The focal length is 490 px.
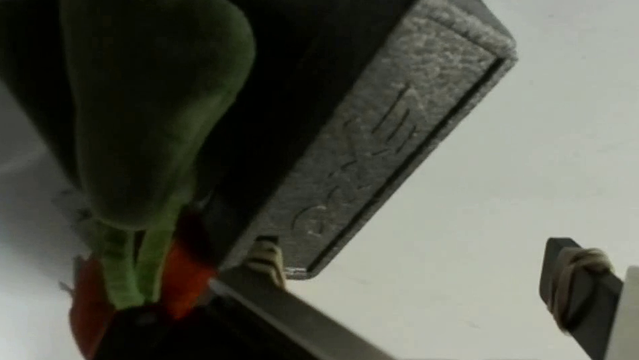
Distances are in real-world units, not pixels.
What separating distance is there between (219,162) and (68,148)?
0.054 meters

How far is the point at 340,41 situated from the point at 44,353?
0.300 metres

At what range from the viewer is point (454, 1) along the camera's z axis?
0.435ft

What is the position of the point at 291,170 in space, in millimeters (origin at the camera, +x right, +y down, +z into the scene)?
(-9, -3, 165)

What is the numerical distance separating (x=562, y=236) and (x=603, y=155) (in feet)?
0.141

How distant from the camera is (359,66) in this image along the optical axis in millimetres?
142

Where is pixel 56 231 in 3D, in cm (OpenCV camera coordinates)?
(-13.7, 2.7, 25.6)

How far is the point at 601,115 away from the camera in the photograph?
7.39 inches

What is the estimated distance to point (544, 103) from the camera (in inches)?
7.36

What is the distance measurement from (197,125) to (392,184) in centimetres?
7.0

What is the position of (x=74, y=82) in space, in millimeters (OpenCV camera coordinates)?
(-80, -32, 161)

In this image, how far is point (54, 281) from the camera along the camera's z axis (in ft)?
0.917

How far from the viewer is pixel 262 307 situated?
111 millimetres

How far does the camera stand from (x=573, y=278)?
0.142 meters

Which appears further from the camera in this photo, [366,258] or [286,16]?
[366,258]

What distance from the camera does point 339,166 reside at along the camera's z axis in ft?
0.547

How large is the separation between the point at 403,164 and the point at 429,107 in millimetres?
25

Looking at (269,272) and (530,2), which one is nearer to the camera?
(269,272)

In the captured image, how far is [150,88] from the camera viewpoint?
0.500 feet

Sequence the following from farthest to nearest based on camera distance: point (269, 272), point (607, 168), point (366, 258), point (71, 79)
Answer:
1. point (366, 258)
2. point (607, 168)
3. point (71, 79)
4. point (269, 272)

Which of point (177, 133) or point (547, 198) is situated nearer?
point (177, 133)

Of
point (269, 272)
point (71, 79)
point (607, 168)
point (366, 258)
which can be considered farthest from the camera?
point (366, 258)

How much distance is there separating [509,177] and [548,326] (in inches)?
3.97
